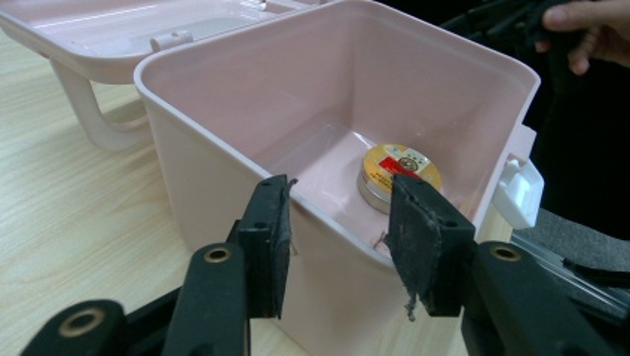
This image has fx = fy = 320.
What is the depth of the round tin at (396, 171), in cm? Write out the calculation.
Actual size ≈ 6.6 cm
Endpoints: (360, 189), (426, 158)
Apparent size = √((426 − 360)² + (189 − 158)²) = 73 px
Distance = focal length × actual size / apparent size = 320 × 6.6 / 73 = 28.9 cm
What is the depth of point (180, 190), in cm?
16.8
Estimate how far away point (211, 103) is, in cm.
19.9
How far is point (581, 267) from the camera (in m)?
1.11
